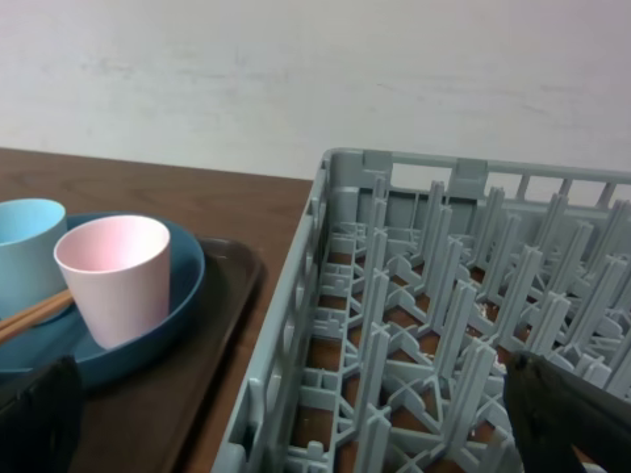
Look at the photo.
In which direction, rightward or leftward from the camera, would a sideways sweep of the light-blue cup at (12, 270) bring it into contact with the pale-pink cup at (113, 251)? Answer: Rightward.
If the pale-pink cup at (113, 251) and the light-blue cup at (12, 270) were swept leftward together in the camera's view, which of the light-blue cup at (12, 270) or the pale-pink cup at (113, 251) would be at the back, liable to be bumped from behind? Answer: The pale-pink cup.
